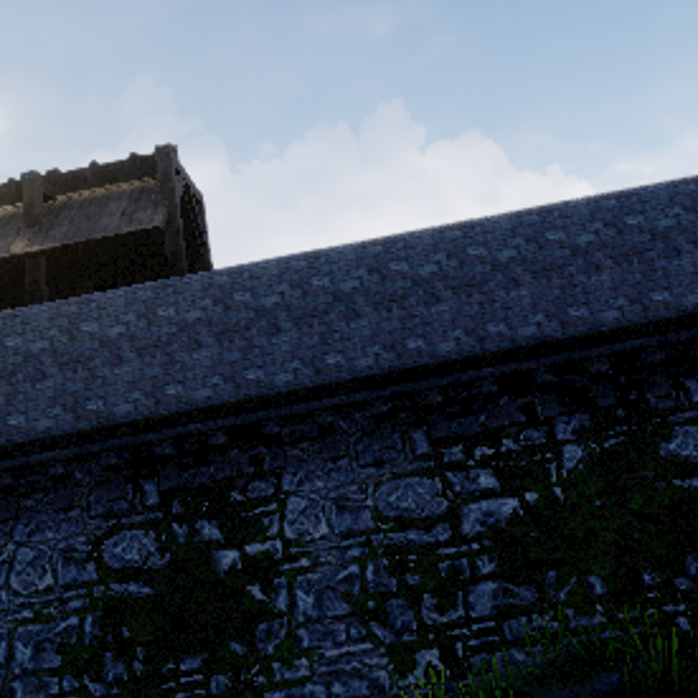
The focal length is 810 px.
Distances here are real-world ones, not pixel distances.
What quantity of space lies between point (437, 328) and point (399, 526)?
3524 millimetres

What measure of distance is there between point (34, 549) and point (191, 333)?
4742mm

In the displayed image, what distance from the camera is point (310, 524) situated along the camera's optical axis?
15.1m

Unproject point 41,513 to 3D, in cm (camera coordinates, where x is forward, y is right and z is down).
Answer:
(1548, -566, 293)

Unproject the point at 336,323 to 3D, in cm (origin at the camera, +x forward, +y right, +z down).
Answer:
(1523, -25, -53)

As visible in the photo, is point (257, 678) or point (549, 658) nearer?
point (549, 658)

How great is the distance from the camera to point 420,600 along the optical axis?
14.8 m

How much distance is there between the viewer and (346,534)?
15043mm

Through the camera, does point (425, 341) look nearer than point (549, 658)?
No

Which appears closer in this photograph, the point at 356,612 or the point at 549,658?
the point at 549,658

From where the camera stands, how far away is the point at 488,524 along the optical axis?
14.9 metres

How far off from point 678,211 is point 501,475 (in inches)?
232

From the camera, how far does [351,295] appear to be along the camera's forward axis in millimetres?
15306

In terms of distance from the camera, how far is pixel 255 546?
1511cm

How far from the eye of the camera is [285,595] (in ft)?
49.0

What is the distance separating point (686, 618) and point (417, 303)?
6.76m

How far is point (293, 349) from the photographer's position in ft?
49.8

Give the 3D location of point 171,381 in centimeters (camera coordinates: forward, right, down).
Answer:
(1524, -330, 54)

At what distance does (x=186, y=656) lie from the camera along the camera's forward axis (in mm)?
14868

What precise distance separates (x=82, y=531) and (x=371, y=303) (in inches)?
263

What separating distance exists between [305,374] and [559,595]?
5.65m
